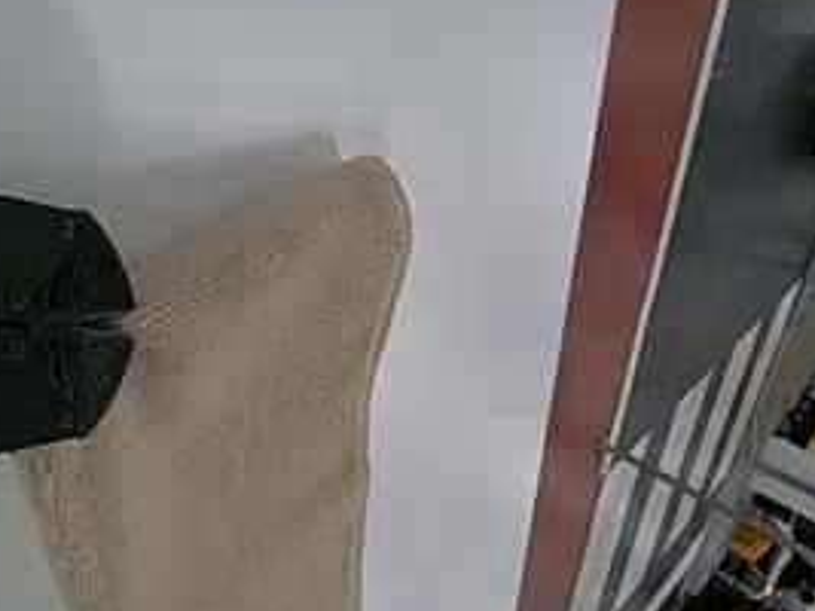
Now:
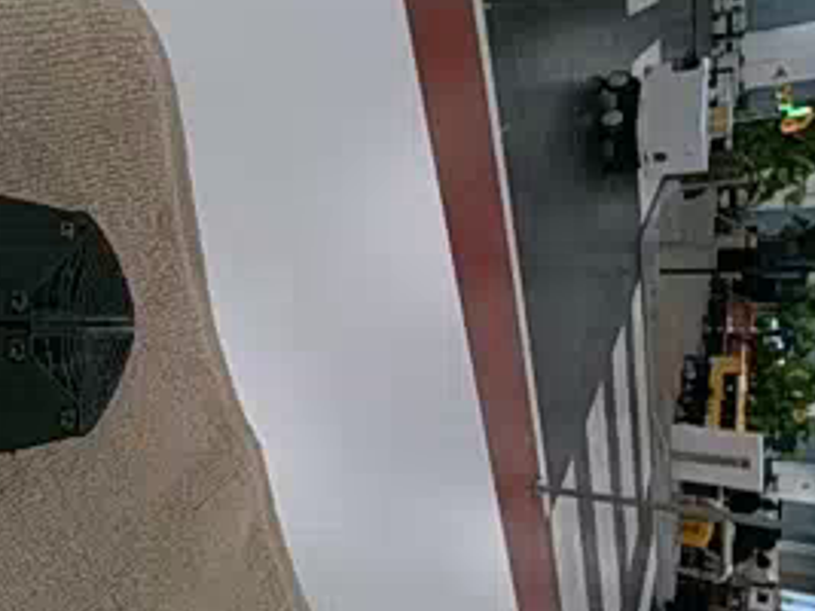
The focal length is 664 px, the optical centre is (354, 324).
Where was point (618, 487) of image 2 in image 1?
[686, 474]
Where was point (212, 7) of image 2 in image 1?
out of view
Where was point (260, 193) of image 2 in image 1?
[410, 100]
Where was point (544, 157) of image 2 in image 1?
[749, 116]
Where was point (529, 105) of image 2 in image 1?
[756, 52]
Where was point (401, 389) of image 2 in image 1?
[484, 315]
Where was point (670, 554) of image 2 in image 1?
[712, 553]
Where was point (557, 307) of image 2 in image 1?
[696, 278]
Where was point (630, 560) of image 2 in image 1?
[669, 544]
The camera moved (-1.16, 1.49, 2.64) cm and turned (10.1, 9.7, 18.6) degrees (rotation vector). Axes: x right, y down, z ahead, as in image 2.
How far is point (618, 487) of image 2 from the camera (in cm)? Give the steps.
Same point in image 1: (686, 474)
Lens distortion: small
With the camera's turn undone = (686, 474) rotated by (-10.1, -9.7, -18.6) degrees = (614, 490)
Parallax in x = 614 − 618 = -4 px, too small to triangulate
Depth ≈ 545.1 cm
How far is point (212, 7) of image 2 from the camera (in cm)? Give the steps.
Same point in image 1: out of view, so can't triangulate
Depth ≈ 28.2 cm
